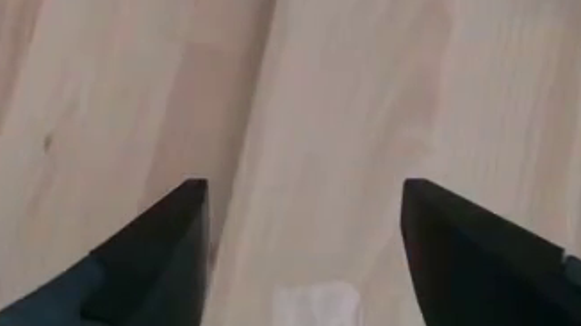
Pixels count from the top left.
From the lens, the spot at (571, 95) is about 0.352 meters away.
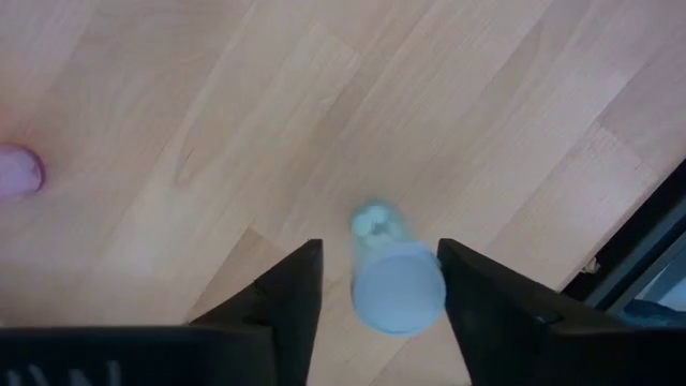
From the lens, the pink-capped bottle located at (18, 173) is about 0.138 meters away.
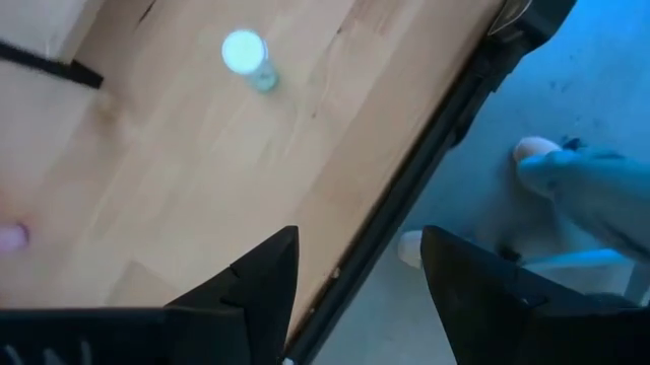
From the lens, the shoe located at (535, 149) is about 0.992 meters away.
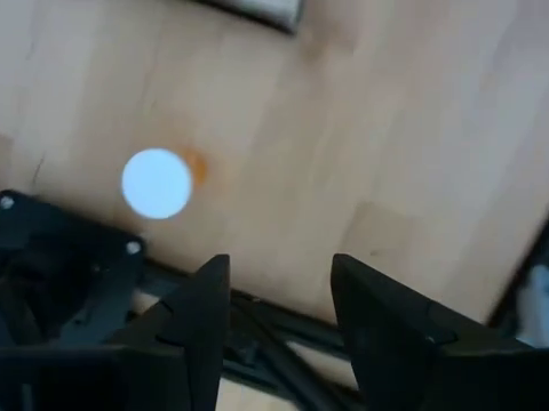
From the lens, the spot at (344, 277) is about 0.092 meters away.
